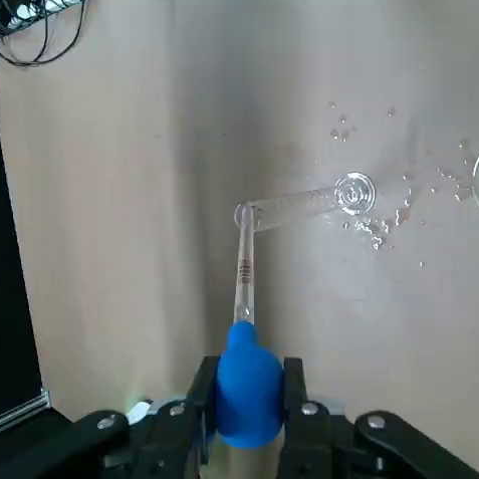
With image rows numbered from the top starting at zero, is the row number of the blue bulb near (x=248, y=382) smaller than that of the cylinder near (x=295, y=203)?
no

If the cylinder near (x=295, y=203) and the blue bulb near (x=248, y=382) were slid sideways until both sat on one line of sight from the camera, which would block the view of the other, the blue bulb near (x=248, y=382) or the cylinder near (x=295, y=203)?
the blue bulb

